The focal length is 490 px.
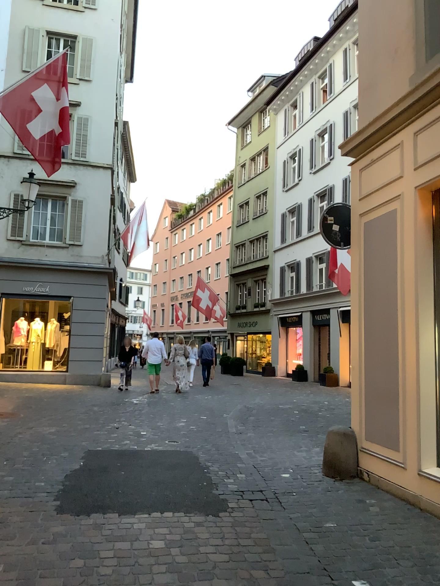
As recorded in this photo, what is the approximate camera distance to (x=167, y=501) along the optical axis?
159 inches

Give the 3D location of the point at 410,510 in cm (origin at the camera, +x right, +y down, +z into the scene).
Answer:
(156, 182, 397)

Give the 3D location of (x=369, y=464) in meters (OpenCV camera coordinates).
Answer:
(1.45, 1.73, 4.73)

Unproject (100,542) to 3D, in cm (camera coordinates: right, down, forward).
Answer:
(-78, 170, 323)

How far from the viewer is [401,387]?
438 cm

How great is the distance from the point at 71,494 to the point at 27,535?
0.86 m

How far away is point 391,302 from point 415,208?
0.89 m

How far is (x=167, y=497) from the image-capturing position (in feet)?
13.5

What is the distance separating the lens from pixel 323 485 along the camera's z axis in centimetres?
449

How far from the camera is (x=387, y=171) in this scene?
489 centimetres

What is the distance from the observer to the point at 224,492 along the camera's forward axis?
4.28 m

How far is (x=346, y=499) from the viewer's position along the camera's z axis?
13.7 feet

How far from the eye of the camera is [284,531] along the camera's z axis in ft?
11.6

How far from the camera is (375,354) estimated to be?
4871 mm
